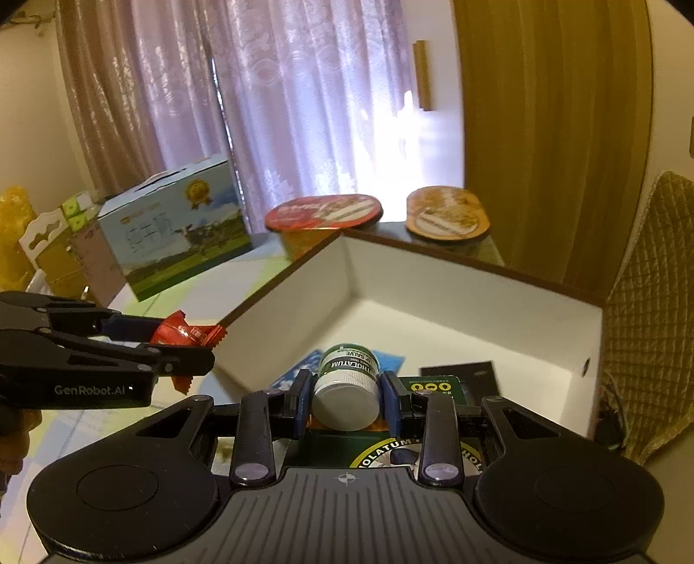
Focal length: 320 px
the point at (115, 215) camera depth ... 0.466 m
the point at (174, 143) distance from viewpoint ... 1.318 m
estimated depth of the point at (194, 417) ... 0.076 m
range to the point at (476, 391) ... 0.288 m
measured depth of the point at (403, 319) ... 0.441 m
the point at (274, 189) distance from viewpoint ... 1.461 m
